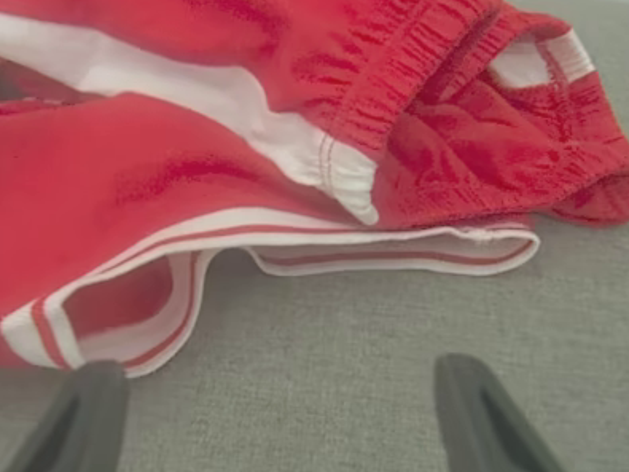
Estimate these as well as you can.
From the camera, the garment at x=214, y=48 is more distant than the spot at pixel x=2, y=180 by 3.4 centimetres.
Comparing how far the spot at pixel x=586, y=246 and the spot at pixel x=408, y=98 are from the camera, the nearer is the spot at pixel x=408, y=98.
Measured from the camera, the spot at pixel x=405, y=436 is 21.3 centimetres away.
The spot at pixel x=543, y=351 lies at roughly 23.9 centimetres from the camera.
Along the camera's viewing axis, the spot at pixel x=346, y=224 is 23.7 centimetres out.
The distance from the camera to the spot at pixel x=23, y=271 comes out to 18.9 centimetres.
